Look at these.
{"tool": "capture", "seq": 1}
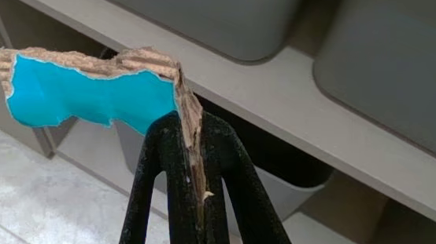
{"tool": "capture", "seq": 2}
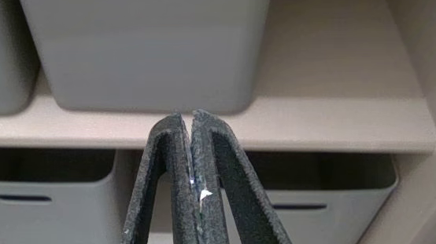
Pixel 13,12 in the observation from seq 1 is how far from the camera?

48.7 centimetres or so.

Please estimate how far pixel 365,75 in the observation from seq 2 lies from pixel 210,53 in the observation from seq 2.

24.0 centimetres or so.

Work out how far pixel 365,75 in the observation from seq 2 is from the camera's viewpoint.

The depth is 66.5 centimetres.

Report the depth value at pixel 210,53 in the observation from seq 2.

It's roughly 51.8 centimetres from the lens.

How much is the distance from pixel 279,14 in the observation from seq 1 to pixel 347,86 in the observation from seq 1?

Close to 7.3 centimetres.

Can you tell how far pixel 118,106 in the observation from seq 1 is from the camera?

About 13.1 centimetres from the camera.

